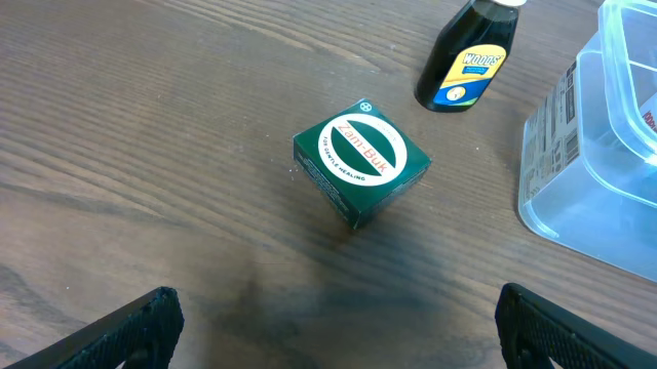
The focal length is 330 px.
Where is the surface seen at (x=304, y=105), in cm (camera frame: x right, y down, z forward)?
(-2.0, -6.2, 25.6)

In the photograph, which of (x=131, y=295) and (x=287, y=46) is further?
(x=287, y=46)

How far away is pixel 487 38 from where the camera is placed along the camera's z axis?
215 millimetres

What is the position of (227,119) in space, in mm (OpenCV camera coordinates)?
(-75, -48, 241)

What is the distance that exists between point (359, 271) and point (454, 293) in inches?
2.26

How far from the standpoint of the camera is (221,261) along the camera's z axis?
18.9 centimetres

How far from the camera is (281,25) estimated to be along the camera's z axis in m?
0.30

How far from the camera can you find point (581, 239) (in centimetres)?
20.3

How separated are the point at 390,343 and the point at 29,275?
19.4cm

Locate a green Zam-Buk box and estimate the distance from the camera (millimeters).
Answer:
(361,161), 204 millimeters

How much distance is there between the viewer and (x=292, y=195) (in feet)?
0.71

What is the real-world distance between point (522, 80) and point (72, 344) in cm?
35.4

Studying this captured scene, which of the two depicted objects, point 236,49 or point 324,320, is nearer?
point 324,320

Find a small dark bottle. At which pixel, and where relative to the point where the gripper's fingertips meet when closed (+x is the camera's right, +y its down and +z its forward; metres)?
(471,55), offset (0.096, -0.122, 0.129)

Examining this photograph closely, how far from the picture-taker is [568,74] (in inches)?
8.53

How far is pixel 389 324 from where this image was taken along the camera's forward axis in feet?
0.60

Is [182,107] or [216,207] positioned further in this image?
[182,107]

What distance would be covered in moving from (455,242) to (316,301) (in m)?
0.10

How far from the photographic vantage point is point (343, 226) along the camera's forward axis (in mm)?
209
